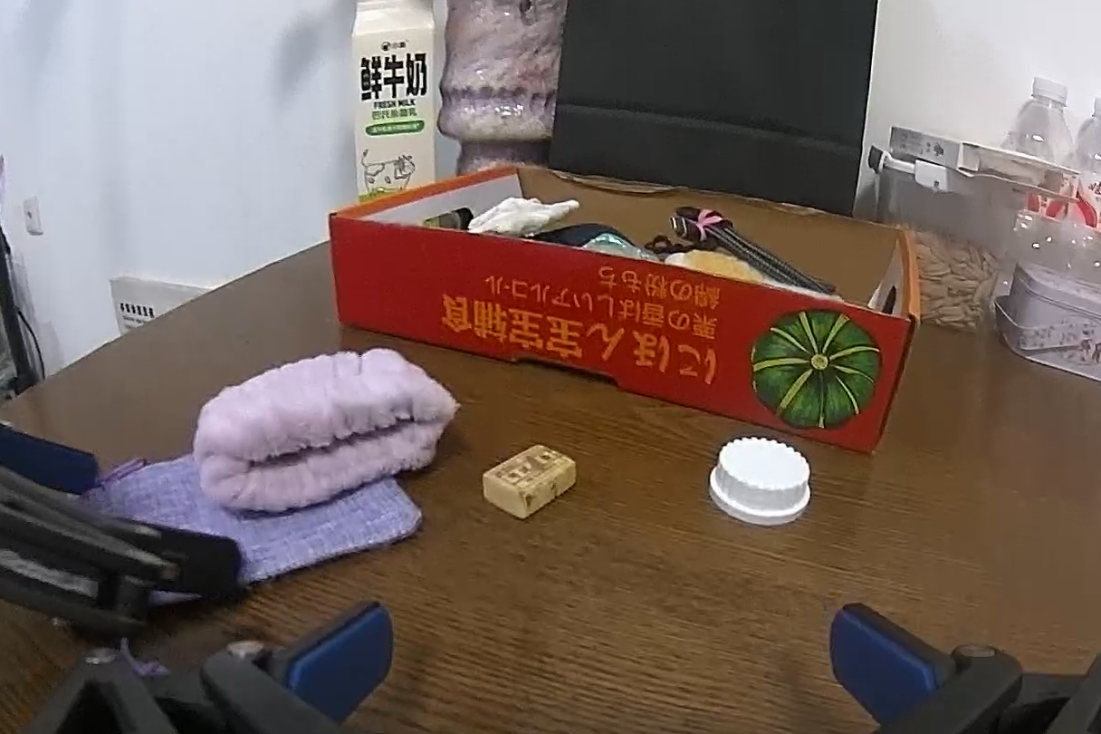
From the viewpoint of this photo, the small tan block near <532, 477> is 9.8 in away.
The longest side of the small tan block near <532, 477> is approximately 1.3 in.
